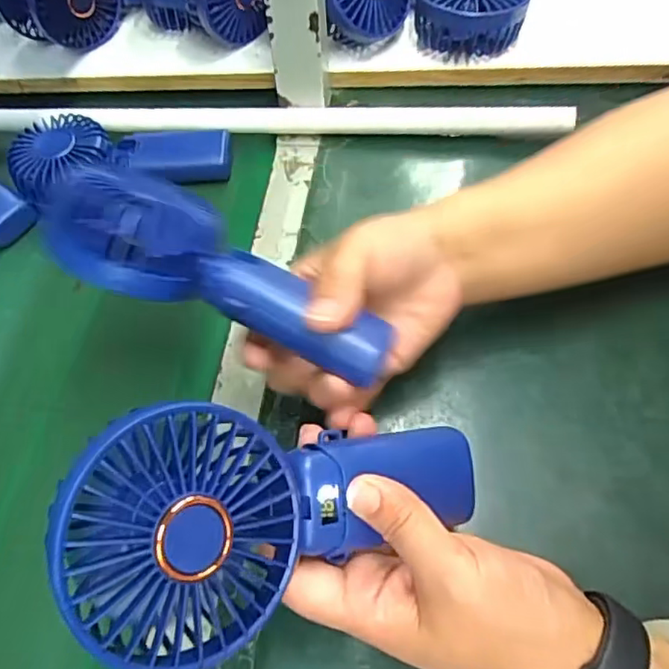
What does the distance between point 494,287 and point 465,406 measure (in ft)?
0.232

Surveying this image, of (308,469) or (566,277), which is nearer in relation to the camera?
(308,469)

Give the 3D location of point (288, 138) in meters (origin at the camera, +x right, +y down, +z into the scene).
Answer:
(-0.039, -0.164, 0.478)

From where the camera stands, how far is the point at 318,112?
0.465 m

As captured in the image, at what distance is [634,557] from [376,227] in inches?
7.95

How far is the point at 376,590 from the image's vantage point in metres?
0.242

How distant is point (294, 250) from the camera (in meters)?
0.422

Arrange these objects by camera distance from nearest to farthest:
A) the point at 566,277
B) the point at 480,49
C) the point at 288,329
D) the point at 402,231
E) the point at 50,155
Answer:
the point at 288,329 → the point at 402,231 → the point at 566,277 → the point at 50,155 → the point at 480,49

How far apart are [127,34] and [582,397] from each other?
1.693 feet

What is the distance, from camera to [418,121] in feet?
1.500

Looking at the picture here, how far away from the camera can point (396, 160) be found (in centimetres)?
46.0

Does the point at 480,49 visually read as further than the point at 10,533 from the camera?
Yes

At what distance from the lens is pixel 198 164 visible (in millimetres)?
458

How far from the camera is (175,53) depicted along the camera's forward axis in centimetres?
52.1

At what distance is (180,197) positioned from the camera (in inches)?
11.39

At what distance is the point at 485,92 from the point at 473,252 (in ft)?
0.805

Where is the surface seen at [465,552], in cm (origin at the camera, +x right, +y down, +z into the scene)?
(4.7, 7.9, 23.1)

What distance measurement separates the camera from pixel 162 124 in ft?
1.567

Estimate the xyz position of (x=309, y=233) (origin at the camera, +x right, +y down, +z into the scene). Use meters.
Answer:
(-0.019, -0.073, 0.421)

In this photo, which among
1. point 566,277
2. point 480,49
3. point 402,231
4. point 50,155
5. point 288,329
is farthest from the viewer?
point 480,49

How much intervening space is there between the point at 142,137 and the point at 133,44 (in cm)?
14.3

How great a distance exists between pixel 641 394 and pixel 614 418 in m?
0.022

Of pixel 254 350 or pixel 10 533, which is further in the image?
pixel 10 533
